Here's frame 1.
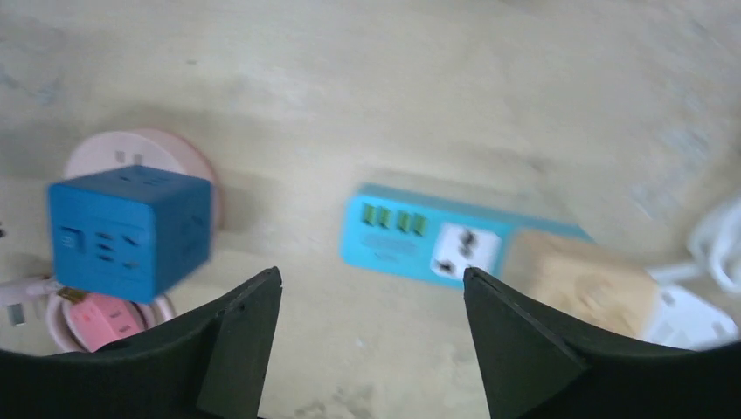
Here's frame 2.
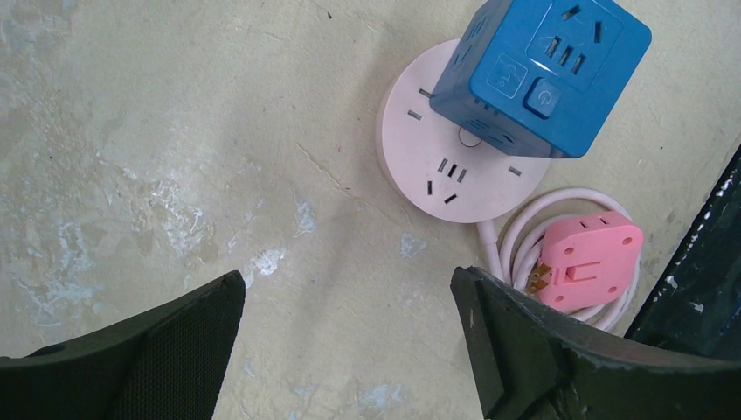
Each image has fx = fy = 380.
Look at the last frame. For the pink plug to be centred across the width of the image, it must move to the left.
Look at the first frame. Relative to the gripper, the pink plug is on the left.
